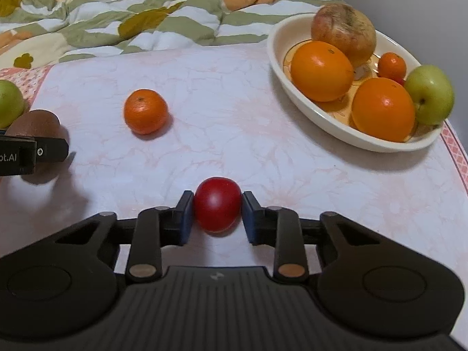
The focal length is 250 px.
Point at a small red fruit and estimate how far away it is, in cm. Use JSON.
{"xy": [217, 198], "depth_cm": 13.3}
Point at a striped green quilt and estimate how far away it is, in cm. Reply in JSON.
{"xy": [132, 6], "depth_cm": 72.3}
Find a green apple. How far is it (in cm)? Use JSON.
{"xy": [429, 86], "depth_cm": 15.6}
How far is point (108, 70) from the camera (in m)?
0.255
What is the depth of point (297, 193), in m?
0.174
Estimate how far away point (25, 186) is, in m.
0.172
